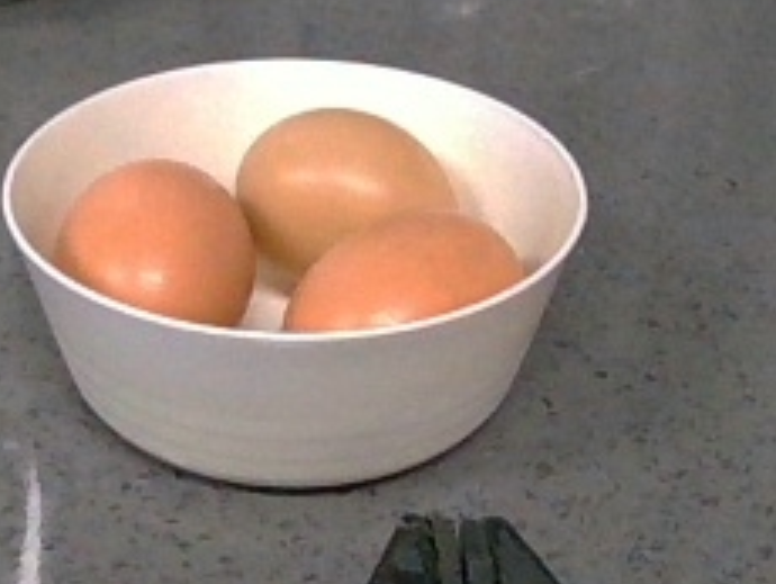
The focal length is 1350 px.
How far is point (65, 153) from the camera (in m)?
0.297
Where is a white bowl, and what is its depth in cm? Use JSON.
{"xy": [254, 403], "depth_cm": 24.1}
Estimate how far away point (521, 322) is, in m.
0.254
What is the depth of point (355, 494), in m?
0.266
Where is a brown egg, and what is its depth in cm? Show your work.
Pixel: (156, 234)
Endpoints: (72, 206), (254, 267)
Apparent size = √((254 - 72)² + (267 - 206)²) = 192 px
Physical size ≈ 4.0 cm
Distance from the camera = focal length × physical size / apparent size = 1350 × 4.0 / 192 = 28.1 cm
